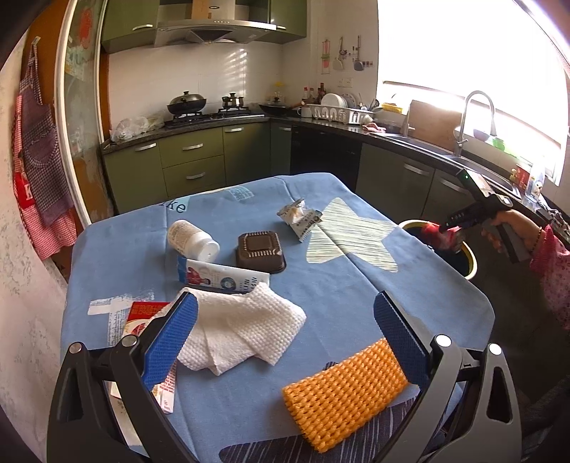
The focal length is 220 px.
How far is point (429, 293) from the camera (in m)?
0.253
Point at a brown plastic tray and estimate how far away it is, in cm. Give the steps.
Position in the image: (260, 251)
Edge pixels: (235, 252), (282, 252)
Size in the image = 282 − 235 = 47 px
Real size ≈ 6.2 cm
Distance from the camera = focal length × real size / size in the image = 220 × 6.2 / 47 = 29.0 cm
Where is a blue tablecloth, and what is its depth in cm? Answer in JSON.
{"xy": [338, 285], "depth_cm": 27.2}
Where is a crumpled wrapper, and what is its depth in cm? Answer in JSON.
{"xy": [299, 216], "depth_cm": 36.7}
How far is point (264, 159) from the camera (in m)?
1.691
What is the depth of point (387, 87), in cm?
119.2
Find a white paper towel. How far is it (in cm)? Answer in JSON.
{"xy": [246, 328], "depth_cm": 19.9}
